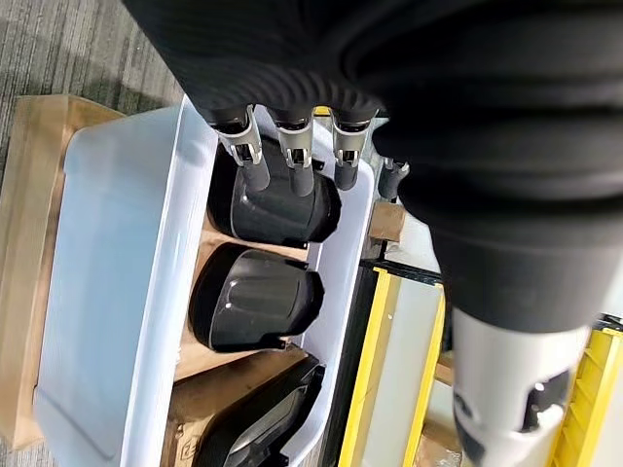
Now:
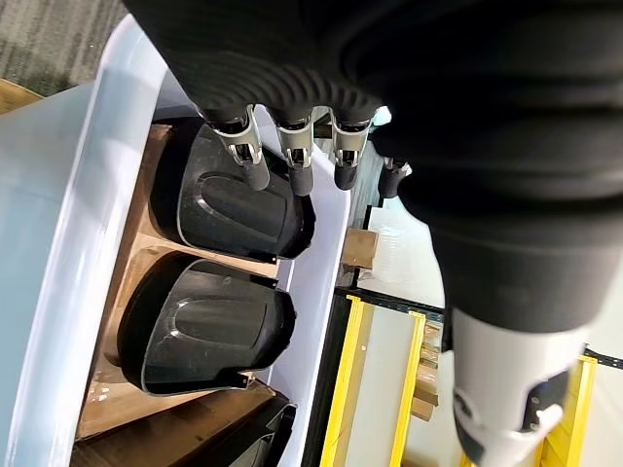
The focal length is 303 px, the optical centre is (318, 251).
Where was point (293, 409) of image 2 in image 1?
[322, 368]
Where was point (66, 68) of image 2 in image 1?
[119, 71]
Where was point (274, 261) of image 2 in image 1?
[304, 246]
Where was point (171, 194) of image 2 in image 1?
[225, 200]
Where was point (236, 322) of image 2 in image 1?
[274, 297]
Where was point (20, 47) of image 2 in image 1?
[81, 56]
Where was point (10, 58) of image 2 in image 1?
[73, 68]
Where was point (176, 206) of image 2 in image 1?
[230, 206]
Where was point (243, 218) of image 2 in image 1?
[279, 210]
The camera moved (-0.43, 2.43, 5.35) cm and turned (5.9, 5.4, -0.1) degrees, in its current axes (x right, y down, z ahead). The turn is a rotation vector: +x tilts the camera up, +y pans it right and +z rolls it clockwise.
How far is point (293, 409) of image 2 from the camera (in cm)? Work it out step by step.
Same point in image 1: (322, 368)
Lens distortion: small
With the camera's turn undone = (322, 368) rotated by (-5.9, -5.4, 0.1) degrees = (293, 406)
Disparity in y = 406 − 409 = -3 px, too small to triangulate
Depth ≈ 45.6 cm
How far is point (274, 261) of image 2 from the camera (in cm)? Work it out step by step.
Same point in image 1: (304, 246)
Lens distortion: small
With the camera's turn undone = (304, 246) rotated by (-5.9, -5.4, 0.1) degrees = (275, 277)
Disparity in y = 277 − 261 = 16 px
Pixels from centre = 277 − 251 = 26 px
Depth = (focal length × move down − pixels from centre × move ahead) / disparity = (303 × 2.43 − 26 × 5.35) / 16 = (736.29 − 139.1) / 16 = 597.19 / 16 = 37.3 cm
